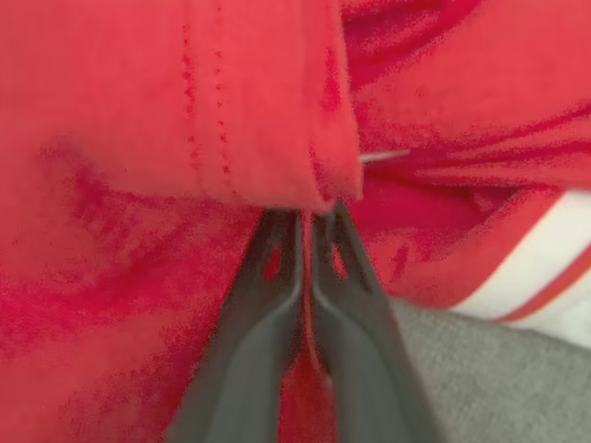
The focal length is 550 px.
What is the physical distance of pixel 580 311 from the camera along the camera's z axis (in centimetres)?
12.7

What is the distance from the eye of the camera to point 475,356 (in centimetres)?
13.9

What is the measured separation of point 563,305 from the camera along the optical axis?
125 millimetres

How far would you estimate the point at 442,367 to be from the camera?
0.138 meters

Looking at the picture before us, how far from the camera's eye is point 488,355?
0.139 m

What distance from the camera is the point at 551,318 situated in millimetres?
128

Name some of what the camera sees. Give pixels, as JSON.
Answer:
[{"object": "crumpled red-and-white garment", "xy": [110, 133]}]

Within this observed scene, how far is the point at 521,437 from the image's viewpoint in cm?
13.2
